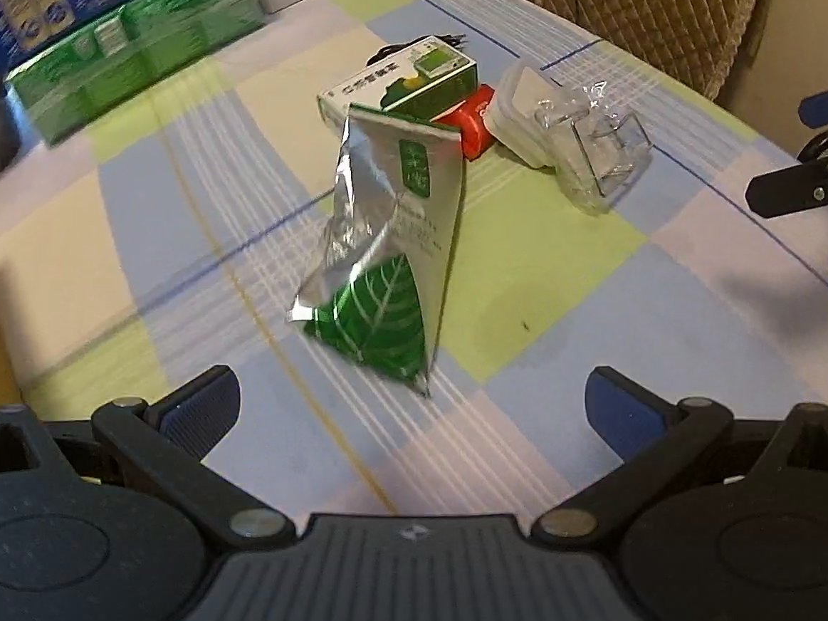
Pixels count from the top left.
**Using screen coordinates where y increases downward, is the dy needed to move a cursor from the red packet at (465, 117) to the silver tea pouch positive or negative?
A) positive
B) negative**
A

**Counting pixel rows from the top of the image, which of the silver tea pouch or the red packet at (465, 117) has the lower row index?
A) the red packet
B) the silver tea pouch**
A

